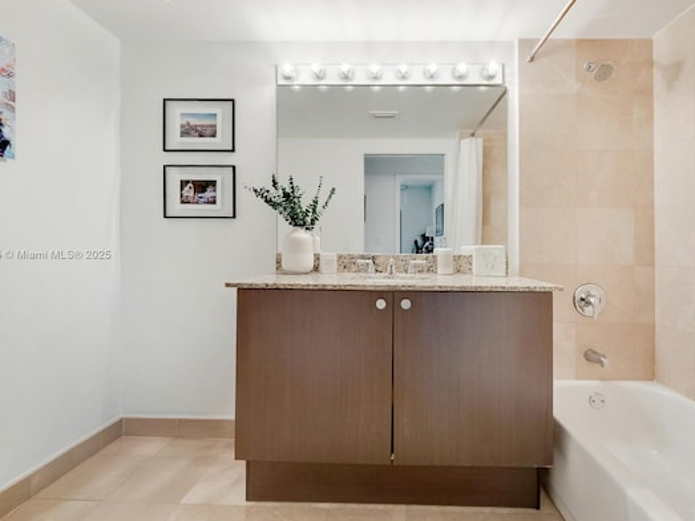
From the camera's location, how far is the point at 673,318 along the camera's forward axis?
7.06ft

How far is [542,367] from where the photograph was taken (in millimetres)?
1729

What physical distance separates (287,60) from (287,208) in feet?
2.71

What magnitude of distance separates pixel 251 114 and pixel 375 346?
149 cm

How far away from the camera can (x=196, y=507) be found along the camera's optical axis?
6.15ft

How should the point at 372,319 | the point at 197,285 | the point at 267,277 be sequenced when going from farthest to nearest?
the point at 197,285 > the point at 267,277 > the point at 372,319

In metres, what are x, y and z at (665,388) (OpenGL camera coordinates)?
(1.56, -0.63, -2.17)

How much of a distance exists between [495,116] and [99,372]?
248 cm

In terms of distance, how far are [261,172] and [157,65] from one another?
0.82 metres

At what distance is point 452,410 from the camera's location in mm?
1753

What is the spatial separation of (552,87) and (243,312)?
1.91 m

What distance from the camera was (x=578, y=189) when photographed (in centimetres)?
231

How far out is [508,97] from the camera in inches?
94.6

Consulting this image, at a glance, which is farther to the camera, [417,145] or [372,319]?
[417,145]

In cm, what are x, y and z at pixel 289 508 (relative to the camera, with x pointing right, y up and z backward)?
(-23, -100, -186)

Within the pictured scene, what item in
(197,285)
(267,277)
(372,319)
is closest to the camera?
(372,319)

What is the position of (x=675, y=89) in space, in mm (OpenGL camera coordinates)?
(1569, 816, -2096)

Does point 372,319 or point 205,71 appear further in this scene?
point 205,71

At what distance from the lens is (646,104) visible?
7.43ft

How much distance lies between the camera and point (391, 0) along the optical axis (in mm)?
2036

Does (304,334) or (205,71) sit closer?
(304,334)

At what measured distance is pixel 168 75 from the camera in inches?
99.6

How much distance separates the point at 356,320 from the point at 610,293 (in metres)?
1.43
